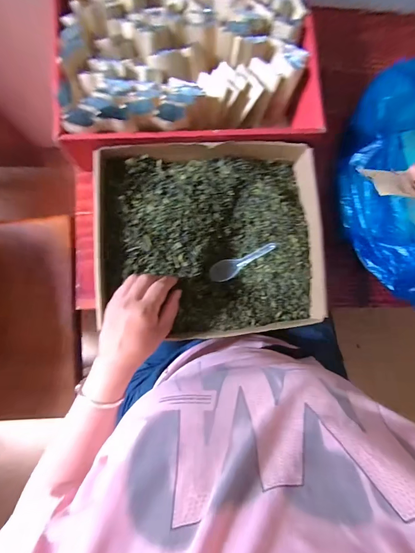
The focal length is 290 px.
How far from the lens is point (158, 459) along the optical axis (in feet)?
0.762

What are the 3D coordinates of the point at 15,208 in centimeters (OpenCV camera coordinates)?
(-84.5, -30.2, 127.7)

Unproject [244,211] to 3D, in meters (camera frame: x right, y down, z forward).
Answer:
(0.062, -0.107, 0.481)

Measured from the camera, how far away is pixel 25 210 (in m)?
1.306

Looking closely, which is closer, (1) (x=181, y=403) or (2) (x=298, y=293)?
(1) (x=181, y=403)

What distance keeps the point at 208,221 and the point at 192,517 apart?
14.33 inches

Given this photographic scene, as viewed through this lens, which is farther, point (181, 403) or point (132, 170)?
point (132, 170)

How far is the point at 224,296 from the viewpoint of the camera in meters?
0.458

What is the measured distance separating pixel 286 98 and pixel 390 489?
1.692 feet

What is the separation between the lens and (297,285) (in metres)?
0.450

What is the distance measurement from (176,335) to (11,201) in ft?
4.064

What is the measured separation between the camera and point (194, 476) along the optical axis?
8.61 inches

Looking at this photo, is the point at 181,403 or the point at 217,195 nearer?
the point at 181,403

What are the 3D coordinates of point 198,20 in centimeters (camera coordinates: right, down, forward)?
(-1.4, -39.7, 44.8)

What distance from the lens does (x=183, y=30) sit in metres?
0.444

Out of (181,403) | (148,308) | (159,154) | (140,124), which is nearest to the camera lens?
(181,403)

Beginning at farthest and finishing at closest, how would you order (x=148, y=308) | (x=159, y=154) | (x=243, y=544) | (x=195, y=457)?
(x=159, y=154)
(x=148, y=308)
(x=195, y=457)
(x=243, y=544)

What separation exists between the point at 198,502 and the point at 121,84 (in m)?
0.503

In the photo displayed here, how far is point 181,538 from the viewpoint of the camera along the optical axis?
18.3 centimetres

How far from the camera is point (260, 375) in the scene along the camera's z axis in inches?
12.21

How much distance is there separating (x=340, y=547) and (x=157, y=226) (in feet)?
1.260

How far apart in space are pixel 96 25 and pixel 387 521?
2.111 feet

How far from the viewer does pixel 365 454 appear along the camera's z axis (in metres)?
0.220
